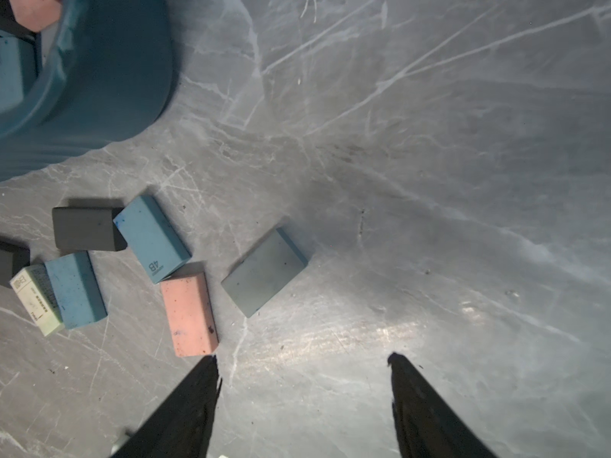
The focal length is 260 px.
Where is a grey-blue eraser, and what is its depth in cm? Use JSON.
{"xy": [145, 228], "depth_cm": 15.0}
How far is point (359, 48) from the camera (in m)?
0.128
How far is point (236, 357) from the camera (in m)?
0.159
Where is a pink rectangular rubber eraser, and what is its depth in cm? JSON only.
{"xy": [186, 290], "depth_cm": 14.9}
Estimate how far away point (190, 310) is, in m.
0.150
